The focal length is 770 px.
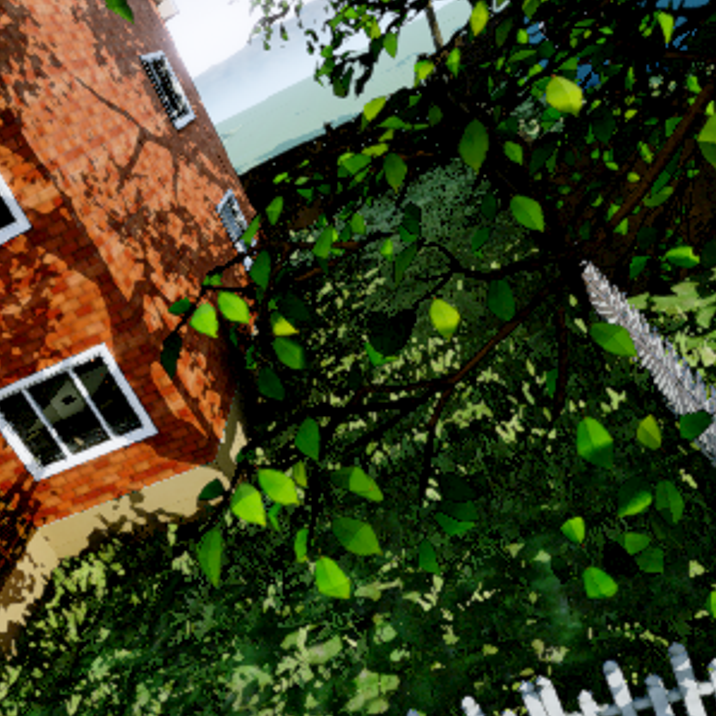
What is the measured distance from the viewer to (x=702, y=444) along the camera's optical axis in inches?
302

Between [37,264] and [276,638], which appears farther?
[37,264]

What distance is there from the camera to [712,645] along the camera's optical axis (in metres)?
5.85

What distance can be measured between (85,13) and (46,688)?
33.2 feet

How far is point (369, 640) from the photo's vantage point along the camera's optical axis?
714 centimetres

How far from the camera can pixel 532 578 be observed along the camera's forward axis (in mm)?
7104

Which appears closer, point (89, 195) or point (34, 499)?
point (89, 195)

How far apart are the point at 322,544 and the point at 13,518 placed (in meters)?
4.83

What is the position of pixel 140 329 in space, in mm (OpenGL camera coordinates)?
(-2786, 325, -9530)

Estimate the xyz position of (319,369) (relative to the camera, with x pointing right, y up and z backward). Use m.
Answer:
(-0.74, -0.28, -13.69)

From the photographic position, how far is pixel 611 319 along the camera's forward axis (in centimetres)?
1012

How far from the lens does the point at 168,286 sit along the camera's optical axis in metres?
11.1

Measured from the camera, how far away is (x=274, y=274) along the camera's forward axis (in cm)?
228

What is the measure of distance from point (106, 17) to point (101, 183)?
4712 mm

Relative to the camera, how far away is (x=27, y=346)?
9.52 metres

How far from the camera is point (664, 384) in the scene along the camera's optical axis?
8.39m

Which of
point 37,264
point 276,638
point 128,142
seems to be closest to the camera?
point 276,638

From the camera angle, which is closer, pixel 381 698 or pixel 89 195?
pixel 381 698

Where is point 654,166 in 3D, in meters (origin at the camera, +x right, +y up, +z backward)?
(0.64, 0.40, -1.82)

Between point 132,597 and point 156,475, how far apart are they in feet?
5.83

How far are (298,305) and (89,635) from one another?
821 centimetres

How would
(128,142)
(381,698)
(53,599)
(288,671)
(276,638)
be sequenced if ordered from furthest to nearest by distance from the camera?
(128,142)
(53,599)
(276,638)
(288,671)
(381,698)

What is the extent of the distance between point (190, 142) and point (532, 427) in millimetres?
9738
